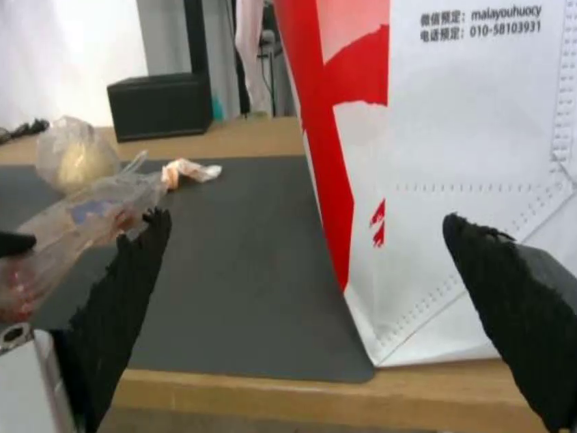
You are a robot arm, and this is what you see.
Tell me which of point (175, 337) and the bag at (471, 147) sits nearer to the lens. the bag at (471, 147)
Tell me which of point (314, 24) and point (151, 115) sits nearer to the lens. point (314, 24)
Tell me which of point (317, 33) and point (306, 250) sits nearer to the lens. point (317, 33)
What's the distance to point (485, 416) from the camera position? about 0.219 m
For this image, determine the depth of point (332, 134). about 0.221 m
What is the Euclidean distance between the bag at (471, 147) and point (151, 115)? about 0.690 m
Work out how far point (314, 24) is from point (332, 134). about 0.053 m
